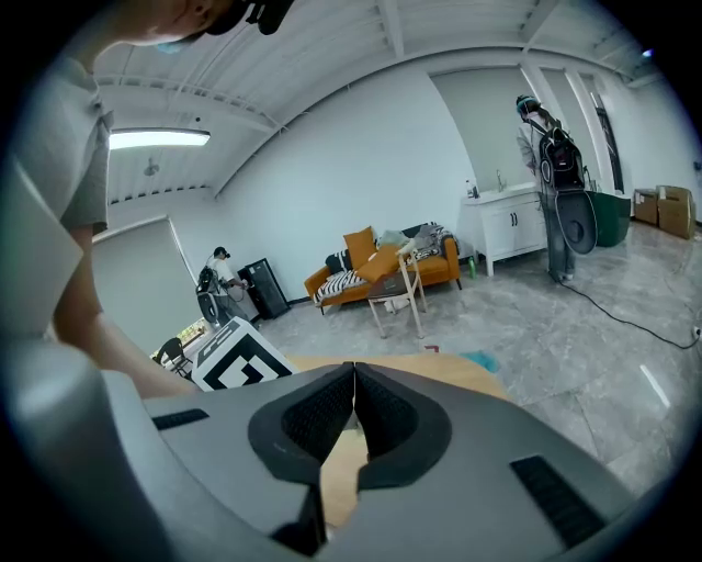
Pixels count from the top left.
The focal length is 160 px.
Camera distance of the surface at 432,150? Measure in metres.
1.5 m
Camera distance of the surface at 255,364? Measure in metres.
0.1 m
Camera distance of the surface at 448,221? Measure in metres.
1.8 m
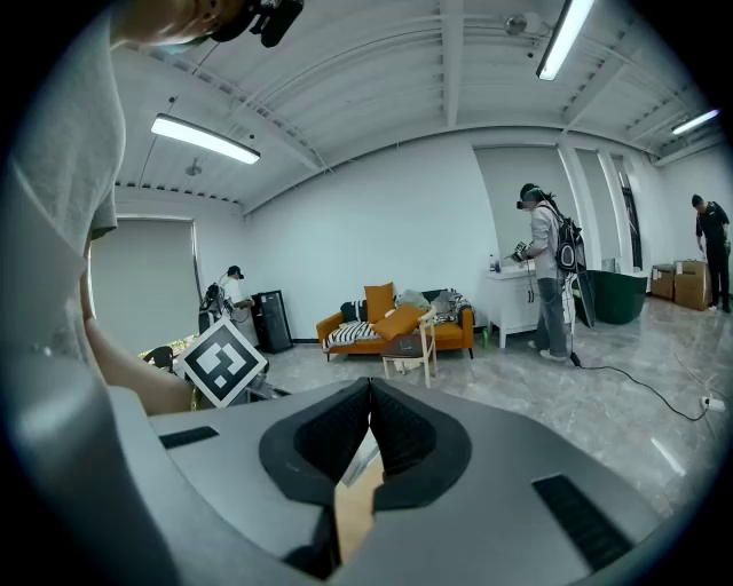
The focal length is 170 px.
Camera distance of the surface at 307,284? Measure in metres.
2.7 m
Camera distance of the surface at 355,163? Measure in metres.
2.2 m
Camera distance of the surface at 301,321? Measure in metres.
2.8 m
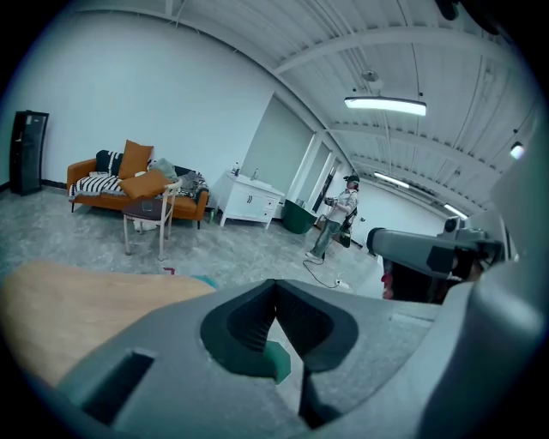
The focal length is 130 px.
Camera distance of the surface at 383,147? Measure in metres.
2.5 m
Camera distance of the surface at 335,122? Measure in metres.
2.6 m
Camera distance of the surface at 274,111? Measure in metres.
2.1 m
